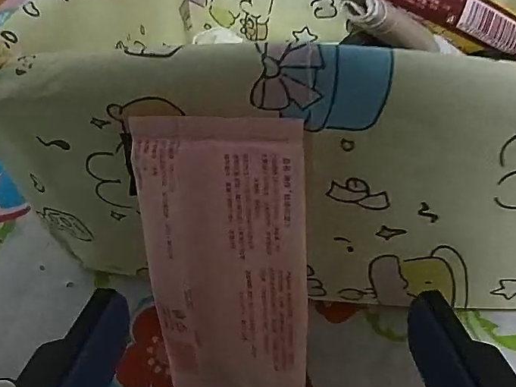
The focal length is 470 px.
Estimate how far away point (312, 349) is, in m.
0.15
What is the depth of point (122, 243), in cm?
14.3
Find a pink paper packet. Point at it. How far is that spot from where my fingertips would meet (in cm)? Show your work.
Where the fingertips would meet: pixel (271, 304), depth ≈ 12.9 cm
Pink paper packet: pixel (218, 184), depth ≈ 10.4 cm
Ahead = object depth - fingertip depth = 10.4 - 12.9 = -2.5 cm
Right of the fingertips ≈ -1.2 cm
Down from the fingertips ≈ -3.4 cm
Total distance = √(ahead² + right² + down²) = √((-2.5)² + (-1.2)² + (-3.4)²) = 4.4 cm
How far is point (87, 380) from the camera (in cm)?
8.4
